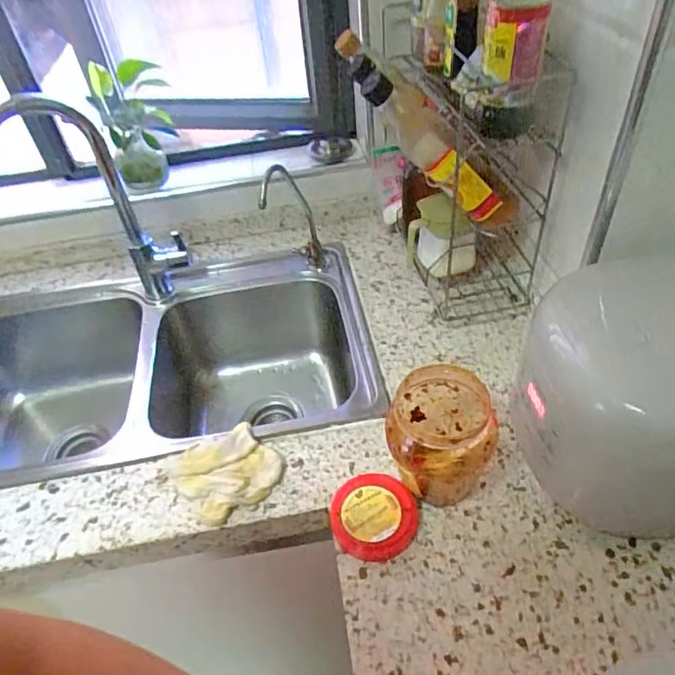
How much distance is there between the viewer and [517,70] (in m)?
0.550

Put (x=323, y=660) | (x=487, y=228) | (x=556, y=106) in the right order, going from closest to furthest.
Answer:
(x=556, y=106)
(x=487, y=228)
(x=323, y=660)

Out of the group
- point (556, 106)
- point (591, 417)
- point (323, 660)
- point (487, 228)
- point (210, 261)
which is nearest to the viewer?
point (591, 417)

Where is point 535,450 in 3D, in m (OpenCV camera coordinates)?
(0.211, 0.120, 0.573)

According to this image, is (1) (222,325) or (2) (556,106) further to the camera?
(1) (222,325)

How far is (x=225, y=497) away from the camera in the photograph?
0.618 metres

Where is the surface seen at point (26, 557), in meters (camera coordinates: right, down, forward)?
(-0.353, 0.249, 0.609)

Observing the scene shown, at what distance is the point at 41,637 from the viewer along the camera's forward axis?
32.5 centimetres

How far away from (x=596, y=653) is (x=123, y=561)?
1.662 ft

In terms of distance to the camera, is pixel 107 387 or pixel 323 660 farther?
pixel 107 387

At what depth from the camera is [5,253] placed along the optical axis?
96.3 centimetres

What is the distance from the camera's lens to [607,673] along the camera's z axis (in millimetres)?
474

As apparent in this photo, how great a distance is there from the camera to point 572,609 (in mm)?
521

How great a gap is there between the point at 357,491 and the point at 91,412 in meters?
0.643

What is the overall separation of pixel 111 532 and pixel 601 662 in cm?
52.1

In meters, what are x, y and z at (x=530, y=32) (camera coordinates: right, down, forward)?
(0.191, -0.302, 0.532)

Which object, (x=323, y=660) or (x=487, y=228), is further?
(x=323, y=660)

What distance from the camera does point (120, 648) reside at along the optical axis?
34.6cm

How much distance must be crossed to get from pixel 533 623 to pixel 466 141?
516 mm

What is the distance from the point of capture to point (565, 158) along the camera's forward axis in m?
0.630

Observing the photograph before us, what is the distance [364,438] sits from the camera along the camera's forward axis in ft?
2.230

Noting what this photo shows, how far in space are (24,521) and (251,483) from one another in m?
0.277

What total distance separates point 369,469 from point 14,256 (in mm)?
765
